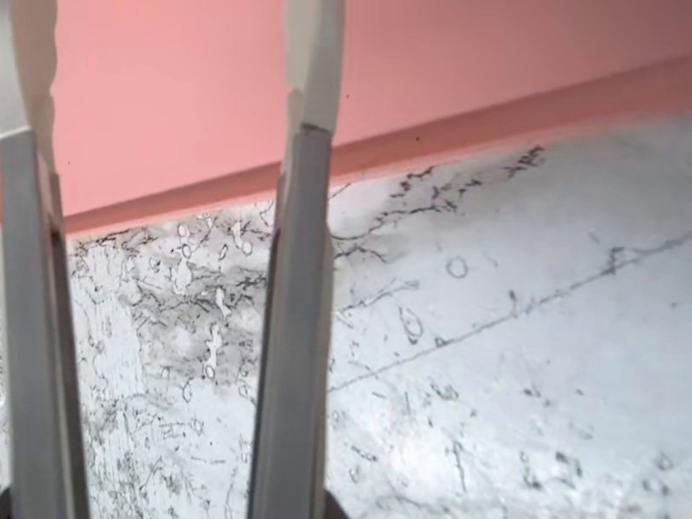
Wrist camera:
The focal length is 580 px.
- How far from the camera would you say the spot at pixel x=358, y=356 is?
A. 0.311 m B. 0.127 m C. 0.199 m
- C.
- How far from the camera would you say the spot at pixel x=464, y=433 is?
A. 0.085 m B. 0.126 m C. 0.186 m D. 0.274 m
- C.
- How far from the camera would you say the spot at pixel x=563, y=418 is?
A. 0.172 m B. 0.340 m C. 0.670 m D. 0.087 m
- A.
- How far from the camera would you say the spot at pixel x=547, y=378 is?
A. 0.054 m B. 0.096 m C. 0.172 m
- C.
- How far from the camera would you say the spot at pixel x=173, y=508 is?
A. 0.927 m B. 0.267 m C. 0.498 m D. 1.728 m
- B.
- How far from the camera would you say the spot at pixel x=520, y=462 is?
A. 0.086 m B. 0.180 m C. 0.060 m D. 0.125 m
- B.
